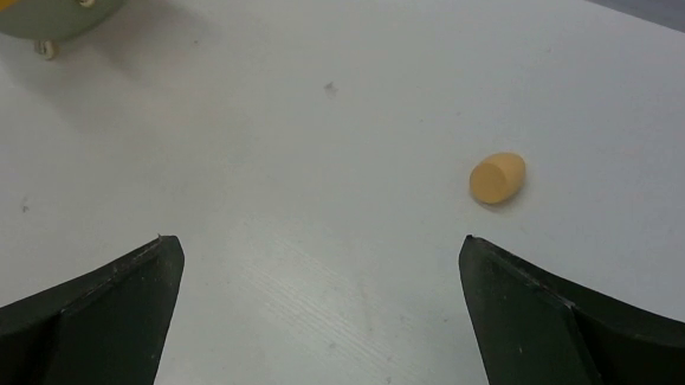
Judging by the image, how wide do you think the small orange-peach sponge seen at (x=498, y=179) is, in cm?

5.2cm

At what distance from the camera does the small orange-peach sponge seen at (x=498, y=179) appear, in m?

0.405m

